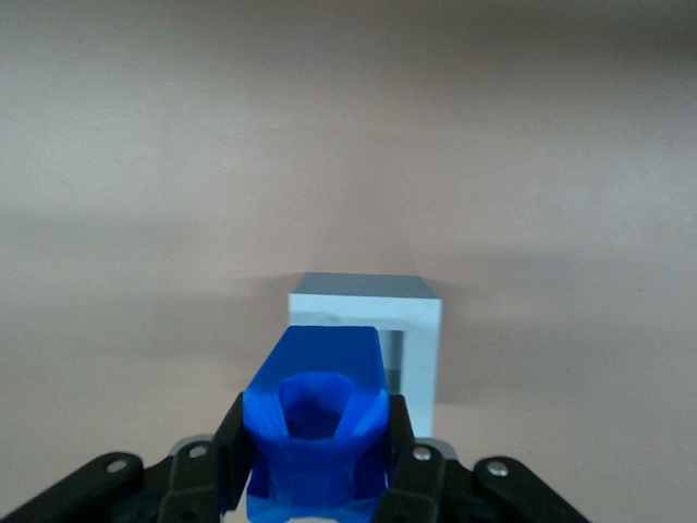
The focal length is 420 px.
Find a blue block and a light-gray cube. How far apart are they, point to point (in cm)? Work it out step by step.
Blue block: at (316, 402), depth ≈ 14.4 cm
Light-gray cube: at (400, 305), depth ≈ 25.0 cm
Difference in the image plane ≈ 4.6 cm
Depth difference = 25.0 - 14.4 = 10.6 cm
Distance = √(difference in the image plane² + depth difference²) = √(4.6² + 10.6²) = 11.6 cm
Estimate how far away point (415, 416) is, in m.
0.262
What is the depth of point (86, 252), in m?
0.321
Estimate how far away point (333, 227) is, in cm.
32.1
